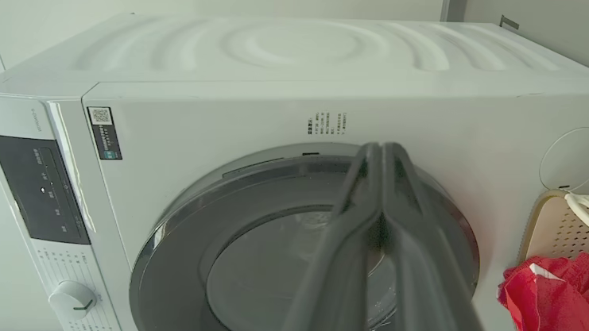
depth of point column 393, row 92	17.1 inches
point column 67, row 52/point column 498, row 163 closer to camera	point column 498, row 163
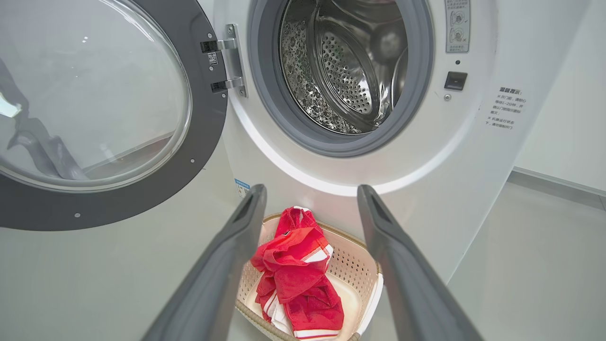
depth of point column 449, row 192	13.0 inches
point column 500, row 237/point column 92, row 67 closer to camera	point column 92, row 67
